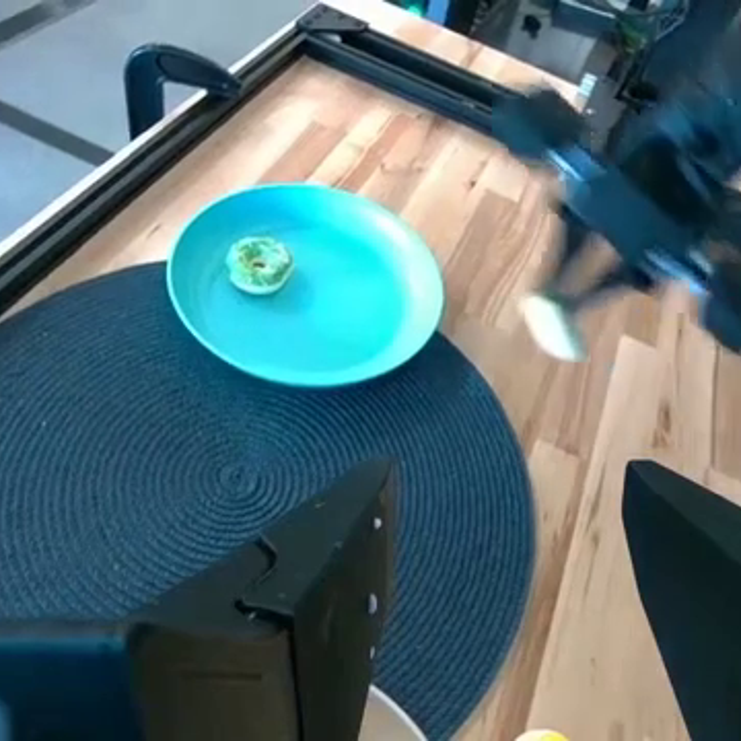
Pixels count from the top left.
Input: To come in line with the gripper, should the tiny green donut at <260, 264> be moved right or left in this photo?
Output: right
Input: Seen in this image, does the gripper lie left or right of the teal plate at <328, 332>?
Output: right
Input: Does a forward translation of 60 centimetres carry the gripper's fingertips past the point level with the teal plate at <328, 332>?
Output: yes
